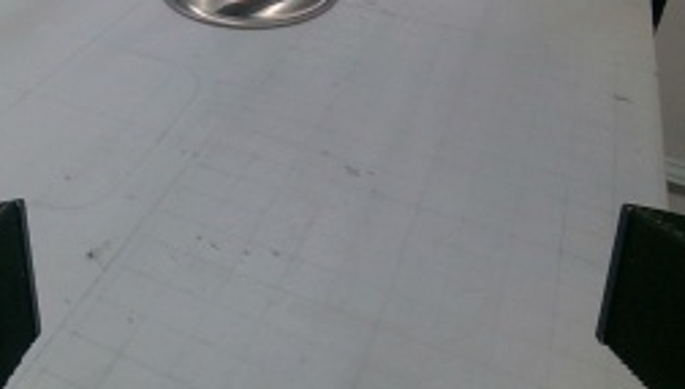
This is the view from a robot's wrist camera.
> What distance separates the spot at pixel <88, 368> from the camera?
The spot at pixel <88, 368> sits about 23.0 centimetres away.
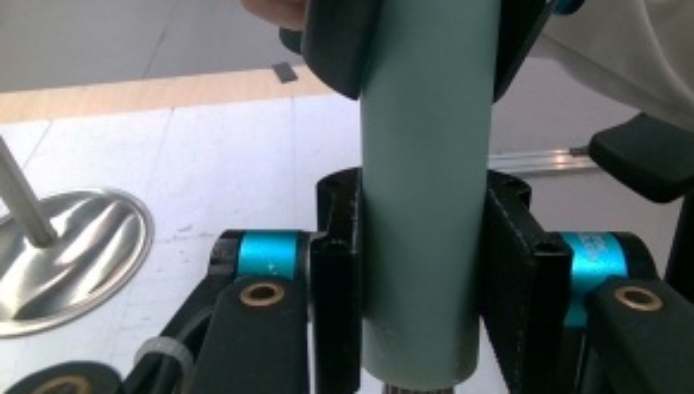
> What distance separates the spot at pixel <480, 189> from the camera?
The spot at pixel <480, 189> sits about 9.2 centimetres away.
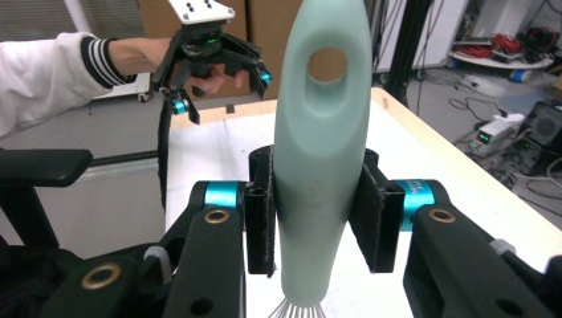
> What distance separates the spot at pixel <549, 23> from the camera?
The spot at pixel <549, 23> sits about 242.6 centimetres away.
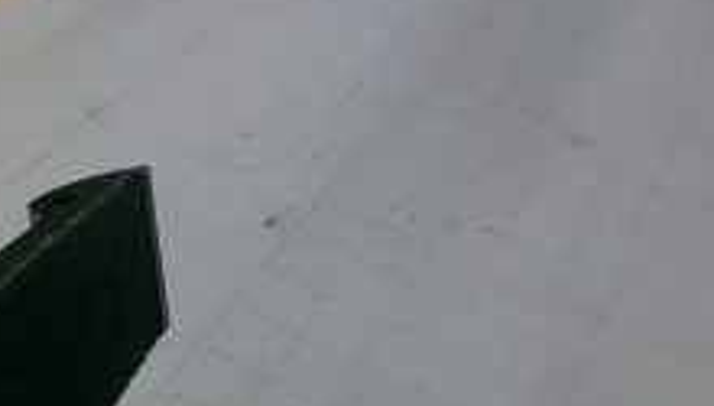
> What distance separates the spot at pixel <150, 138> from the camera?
The spot at pixel <150, 138> sits about 34.0 centimetres away.
